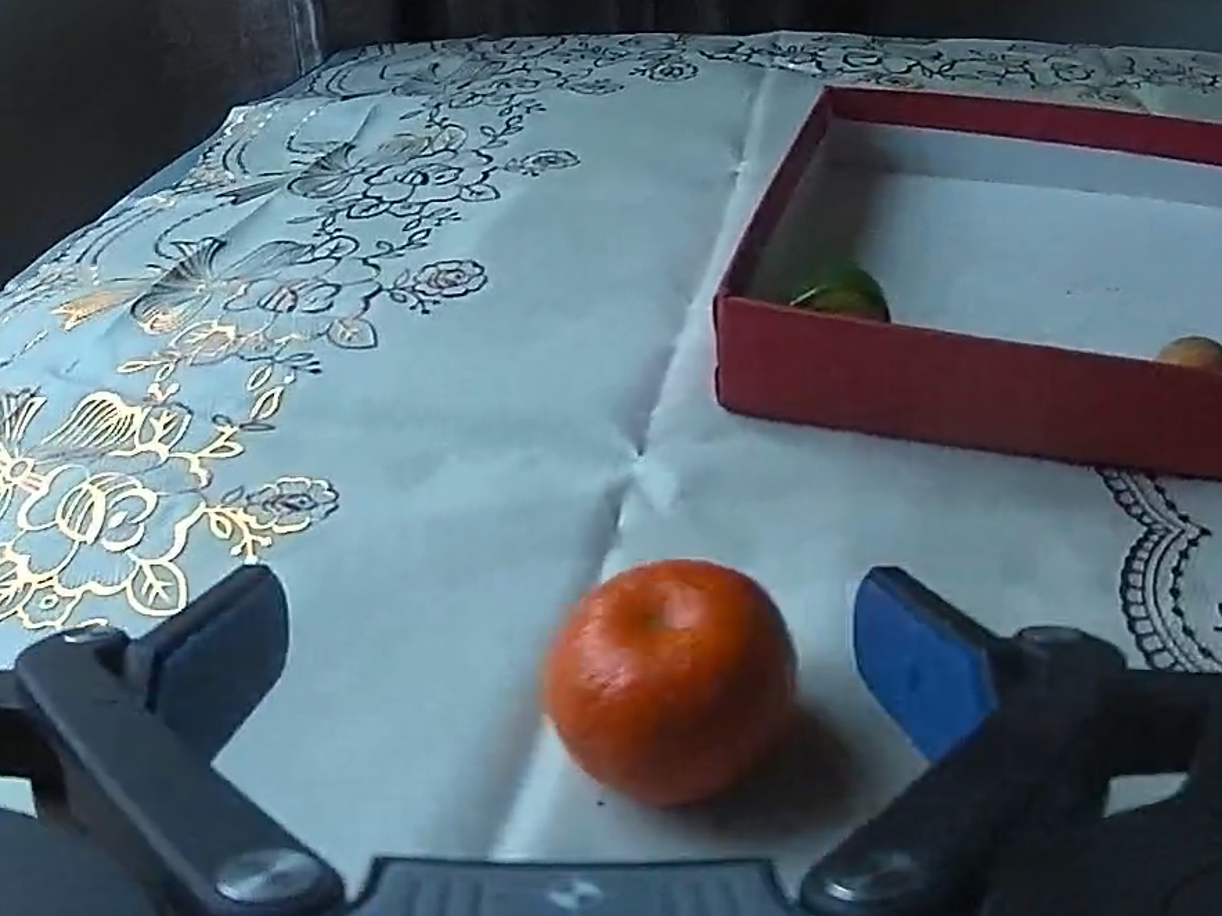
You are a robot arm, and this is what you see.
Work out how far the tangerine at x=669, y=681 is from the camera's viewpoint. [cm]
16.2cm.
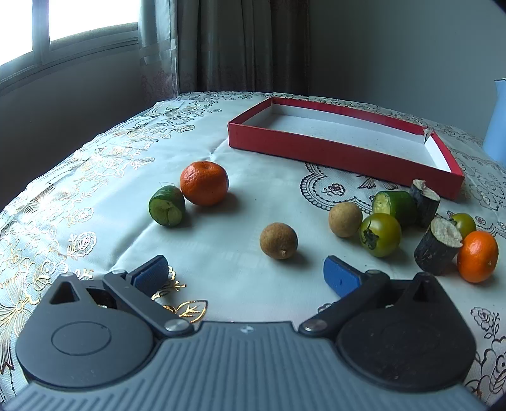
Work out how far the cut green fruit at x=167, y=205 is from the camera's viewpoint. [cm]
18.7cm.
